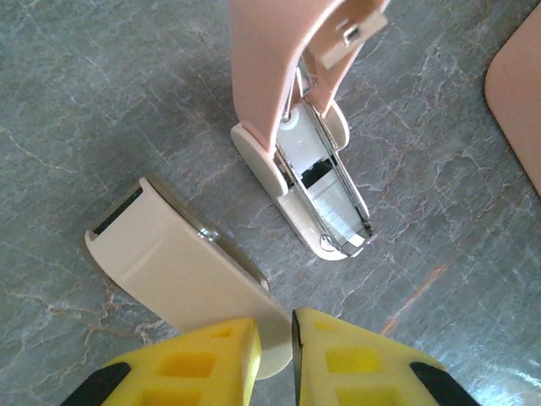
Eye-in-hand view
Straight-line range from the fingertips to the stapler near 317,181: 5 cm.
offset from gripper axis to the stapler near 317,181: Right 1 cm, then up 3 cm.
